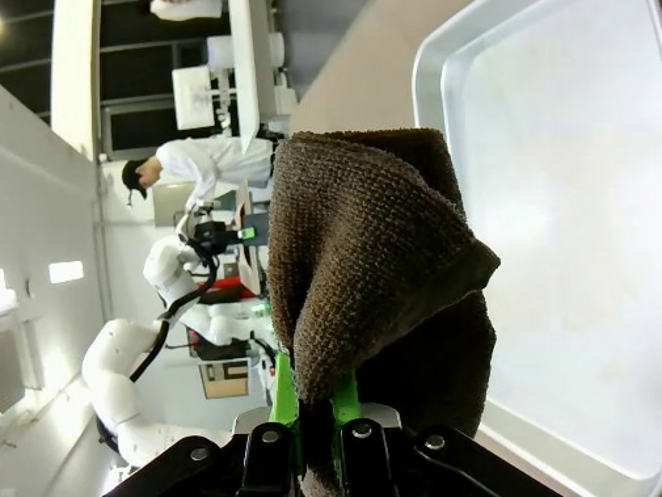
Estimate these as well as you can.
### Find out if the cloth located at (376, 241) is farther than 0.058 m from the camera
yes

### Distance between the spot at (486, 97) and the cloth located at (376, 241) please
0.31 m

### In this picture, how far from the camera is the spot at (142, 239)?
6.05 m

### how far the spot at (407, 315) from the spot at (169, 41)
6.93 m

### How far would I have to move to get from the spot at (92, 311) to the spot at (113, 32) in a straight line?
3.87 m

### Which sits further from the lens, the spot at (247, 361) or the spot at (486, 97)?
the spot at (247, 361)

